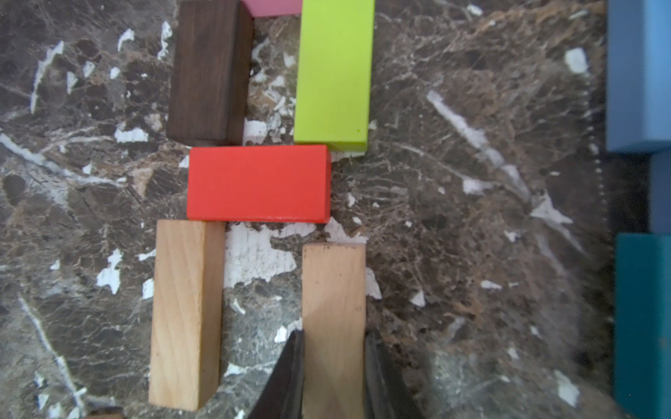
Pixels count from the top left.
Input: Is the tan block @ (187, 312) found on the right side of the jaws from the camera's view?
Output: no
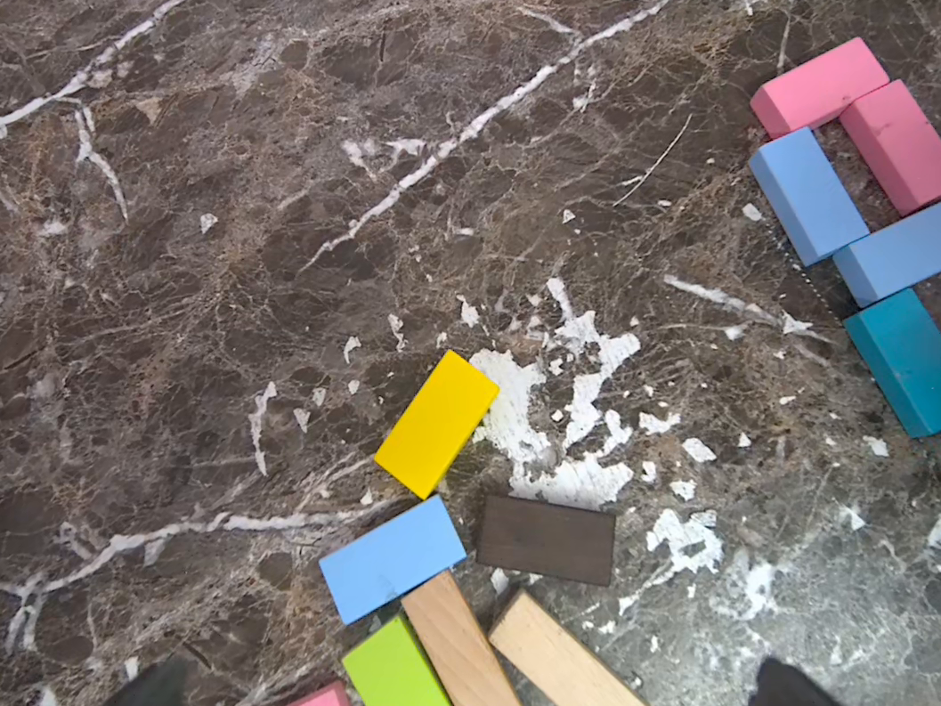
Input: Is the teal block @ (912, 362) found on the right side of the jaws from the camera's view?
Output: yes
